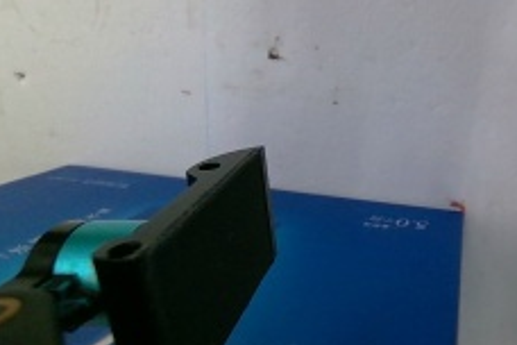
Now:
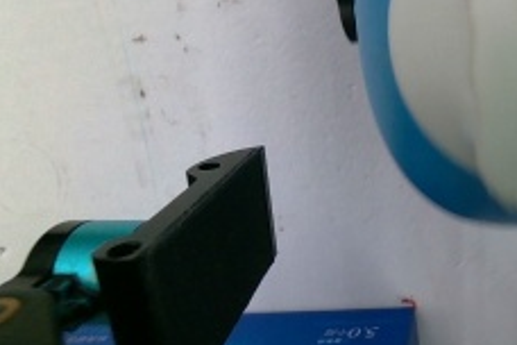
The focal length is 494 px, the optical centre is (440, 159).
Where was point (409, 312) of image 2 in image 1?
[457, 216]
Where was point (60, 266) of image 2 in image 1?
on the gripper
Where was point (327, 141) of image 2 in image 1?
[406, 12]
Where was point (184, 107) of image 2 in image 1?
out of view
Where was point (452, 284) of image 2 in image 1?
[508, 194]
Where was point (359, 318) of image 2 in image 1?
[405, 212]
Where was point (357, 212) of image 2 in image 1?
[422, 97]
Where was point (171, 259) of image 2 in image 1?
on the gripper
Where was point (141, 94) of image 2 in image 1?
out of view
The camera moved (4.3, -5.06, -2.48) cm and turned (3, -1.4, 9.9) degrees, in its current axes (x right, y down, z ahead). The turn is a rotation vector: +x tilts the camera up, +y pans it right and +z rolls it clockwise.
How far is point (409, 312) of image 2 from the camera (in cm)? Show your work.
Same point in image 1: (457, 216)
Lens distortion: small
With the camera's turn undone = (457, 216) rotated by (-3, 1.4, -9.9) degrees = (481, 237)
Parallax in y = 237 − 312 = -75 px
Pixels from centre = 237 − 159 = 78 px
Depth = (focal length × move down − pixels from centre × move ahead) / parallax = (494 × (-5.06) − 78 × (-2.48)) / (-75) = (-2499.64 − (-193.44)) / (-75) = -2306.2 / (-75) = 30.7 cm
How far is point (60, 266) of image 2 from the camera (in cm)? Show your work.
Same point in image 1: it moves with the camera, so can't triangulate
Depth by eye ≈ 7.2 cm
